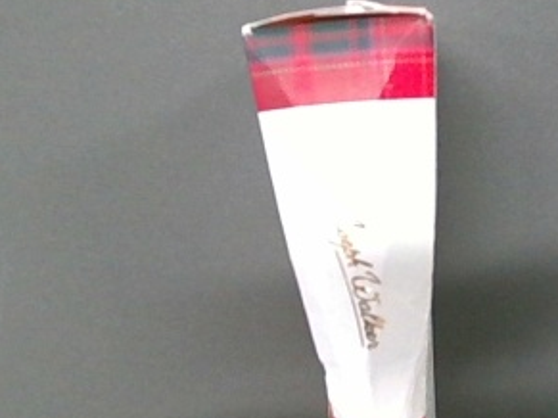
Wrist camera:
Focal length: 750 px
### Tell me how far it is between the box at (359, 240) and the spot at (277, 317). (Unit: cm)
12.3 cm.

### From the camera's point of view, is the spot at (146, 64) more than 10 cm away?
Yes.

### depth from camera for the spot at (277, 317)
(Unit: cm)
28.4 cm.

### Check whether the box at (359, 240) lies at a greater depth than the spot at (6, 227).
No.

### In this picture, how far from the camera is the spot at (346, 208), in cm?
16.5 cm.

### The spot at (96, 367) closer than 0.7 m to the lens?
Yes.

